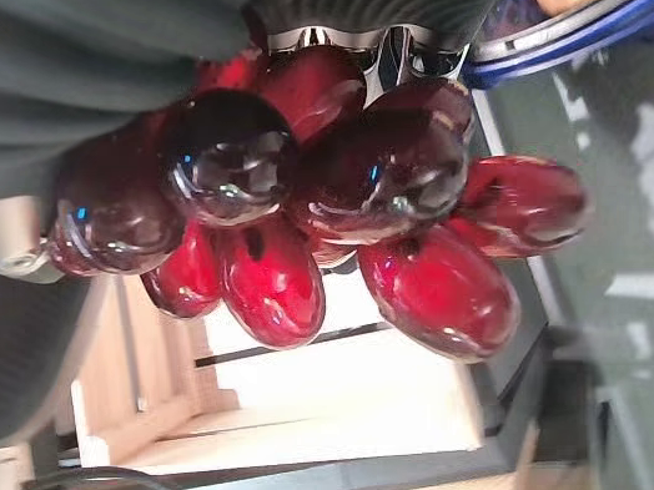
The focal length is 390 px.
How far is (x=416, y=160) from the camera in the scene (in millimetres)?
72

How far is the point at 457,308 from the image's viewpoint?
0.272ft

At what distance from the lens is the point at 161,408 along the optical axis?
44.6cm

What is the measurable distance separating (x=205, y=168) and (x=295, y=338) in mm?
43

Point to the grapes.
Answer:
[362,188]

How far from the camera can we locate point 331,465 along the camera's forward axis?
32.5 centimetres

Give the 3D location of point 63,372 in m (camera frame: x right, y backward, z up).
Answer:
(-0.094, -0.139, -0.046)

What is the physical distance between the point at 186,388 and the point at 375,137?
19.70 inches

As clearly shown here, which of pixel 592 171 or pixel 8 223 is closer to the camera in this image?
pixel 8 223

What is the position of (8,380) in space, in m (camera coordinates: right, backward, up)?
(-0.108, -0.132, -0.046)

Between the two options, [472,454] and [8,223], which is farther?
[472,454]

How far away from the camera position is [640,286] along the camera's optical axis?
0.577 m

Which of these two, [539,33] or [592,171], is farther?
[592,171]

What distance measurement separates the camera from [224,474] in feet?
1.133

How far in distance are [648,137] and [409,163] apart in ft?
2.116

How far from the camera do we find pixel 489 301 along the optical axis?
3.27 inches

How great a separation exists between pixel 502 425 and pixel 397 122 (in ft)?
1.054

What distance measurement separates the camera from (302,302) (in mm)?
88
